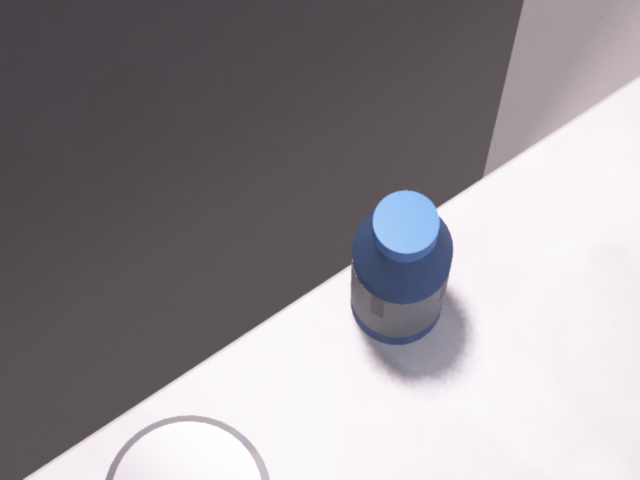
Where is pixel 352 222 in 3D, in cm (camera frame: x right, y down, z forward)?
(2.6, -1.4, 142.1)

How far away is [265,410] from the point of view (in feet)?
2.893

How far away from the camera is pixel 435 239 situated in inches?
31.00

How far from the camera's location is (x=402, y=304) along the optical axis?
2.705ft

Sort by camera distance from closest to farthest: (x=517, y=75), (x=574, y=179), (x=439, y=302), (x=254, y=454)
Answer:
(x=254, y=454) → (x=439, y=302) → (x=574, y=179) → (x=517, y=75)

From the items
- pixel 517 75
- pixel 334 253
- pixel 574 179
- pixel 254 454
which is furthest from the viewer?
pixel 517 75

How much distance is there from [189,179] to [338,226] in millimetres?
304

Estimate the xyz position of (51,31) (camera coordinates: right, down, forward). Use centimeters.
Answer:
(-13.0, -10.1, 84.5)

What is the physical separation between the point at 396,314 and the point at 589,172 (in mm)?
151

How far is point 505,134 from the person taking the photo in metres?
1.708

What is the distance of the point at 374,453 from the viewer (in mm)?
874

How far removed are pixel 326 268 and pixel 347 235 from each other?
0.182 ft

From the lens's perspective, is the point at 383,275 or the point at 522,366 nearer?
the point at 383,275

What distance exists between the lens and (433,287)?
81.5 centimetres

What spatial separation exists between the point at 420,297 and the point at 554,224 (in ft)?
0.412

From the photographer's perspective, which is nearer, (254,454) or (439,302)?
(254,454)

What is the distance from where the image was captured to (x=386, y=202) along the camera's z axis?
789 millimetres

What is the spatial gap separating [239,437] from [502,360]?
7.05 inches

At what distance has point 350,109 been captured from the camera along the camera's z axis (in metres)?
1.194

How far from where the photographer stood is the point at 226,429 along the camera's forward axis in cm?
76.8

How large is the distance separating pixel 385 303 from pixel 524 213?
12.4 centimetres

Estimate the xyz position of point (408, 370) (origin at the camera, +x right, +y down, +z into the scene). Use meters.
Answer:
(0.045, 0.066, 0.888)
